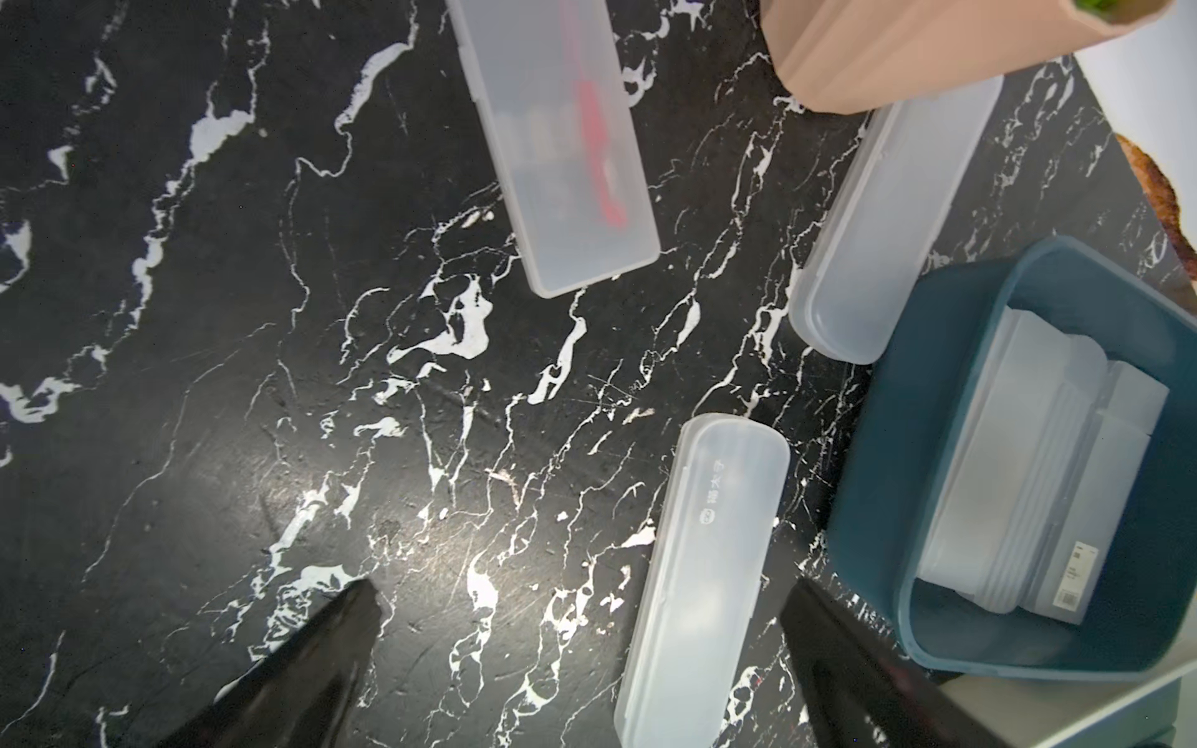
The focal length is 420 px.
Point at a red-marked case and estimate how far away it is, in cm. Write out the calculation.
Pixel: (557, 149)
Endpoints: (489, 151), (631, 117)
Span in the image = √((631 - 489)² + (151 - 117)²) = 146 px
True span ≈ 6.9 cm
Distance from the camera = focal length · true span / span in the image = 420 · 6.9 / 146 = 19.8 cm
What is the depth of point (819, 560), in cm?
31.0
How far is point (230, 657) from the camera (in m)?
0.201
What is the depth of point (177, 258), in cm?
17.4
